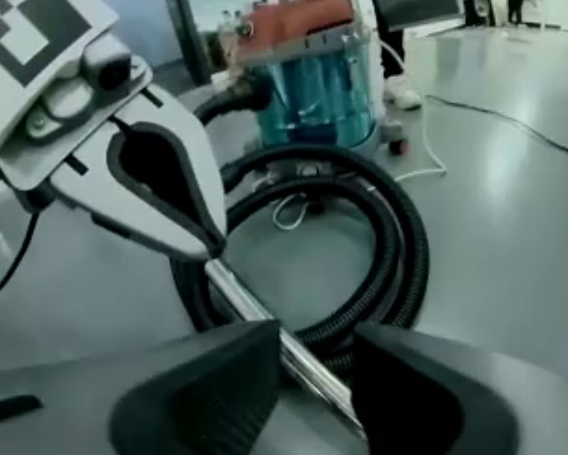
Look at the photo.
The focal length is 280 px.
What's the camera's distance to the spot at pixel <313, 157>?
57.4 centimetres
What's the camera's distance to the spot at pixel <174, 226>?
15.5 centimetres
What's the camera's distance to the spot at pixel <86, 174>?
13.4 centimetres
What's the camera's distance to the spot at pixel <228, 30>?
222.2 centimetres
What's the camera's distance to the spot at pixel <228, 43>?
234.0 centimetres
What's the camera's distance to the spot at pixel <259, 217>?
69.3 centimetres
